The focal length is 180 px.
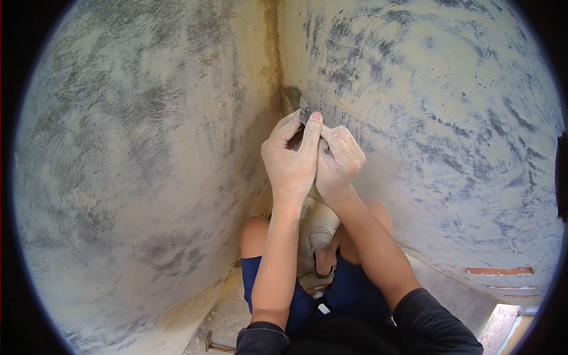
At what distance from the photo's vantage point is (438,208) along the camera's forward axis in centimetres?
31.0

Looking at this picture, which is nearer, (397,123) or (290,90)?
(397,123)

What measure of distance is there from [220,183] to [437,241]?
2.233 ft

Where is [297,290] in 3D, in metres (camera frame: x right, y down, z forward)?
(0.016, 0.292, 0.406)

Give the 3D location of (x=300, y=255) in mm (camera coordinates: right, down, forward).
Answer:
(48, 396, 869)

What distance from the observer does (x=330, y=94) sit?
0.798 feet

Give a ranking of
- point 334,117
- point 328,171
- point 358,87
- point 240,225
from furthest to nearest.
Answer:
point 240,225 > point 334,117 > point 328,171 > point 358,87

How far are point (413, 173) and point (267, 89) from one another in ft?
0.961

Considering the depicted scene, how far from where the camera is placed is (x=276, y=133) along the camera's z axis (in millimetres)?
243

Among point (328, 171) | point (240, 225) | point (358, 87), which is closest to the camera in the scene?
point (358, 87)

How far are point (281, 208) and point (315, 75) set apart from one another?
0.191 m

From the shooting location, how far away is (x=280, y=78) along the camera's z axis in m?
0.261

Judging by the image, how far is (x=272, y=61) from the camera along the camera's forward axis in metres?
0.220

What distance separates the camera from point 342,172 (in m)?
0.242

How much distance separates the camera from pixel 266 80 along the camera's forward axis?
24.1cm

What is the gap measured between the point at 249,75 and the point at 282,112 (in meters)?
0.149

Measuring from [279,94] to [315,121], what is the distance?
0.105 metres

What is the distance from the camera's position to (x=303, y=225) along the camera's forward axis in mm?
912

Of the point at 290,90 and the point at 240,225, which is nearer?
the point at 290,90

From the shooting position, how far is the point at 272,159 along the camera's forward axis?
239 mm

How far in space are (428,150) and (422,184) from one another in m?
0.103

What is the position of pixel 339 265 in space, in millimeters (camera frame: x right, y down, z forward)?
(123, 223, 419)
